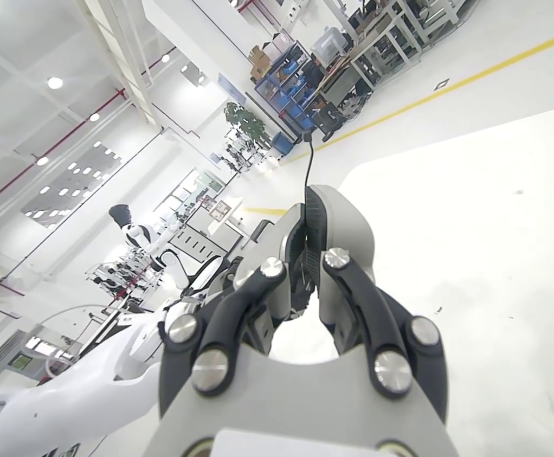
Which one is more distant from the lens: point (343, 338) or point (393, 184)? point (393, 184)
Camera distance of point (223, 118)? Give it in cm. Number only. 634
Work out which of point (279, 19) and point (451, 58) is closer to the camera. point (451, 58)
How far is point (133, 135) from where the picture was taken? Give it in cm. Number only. 663
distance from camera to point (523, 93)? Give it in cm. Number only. 124
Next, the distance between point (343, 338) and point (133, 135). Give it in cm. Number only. 796
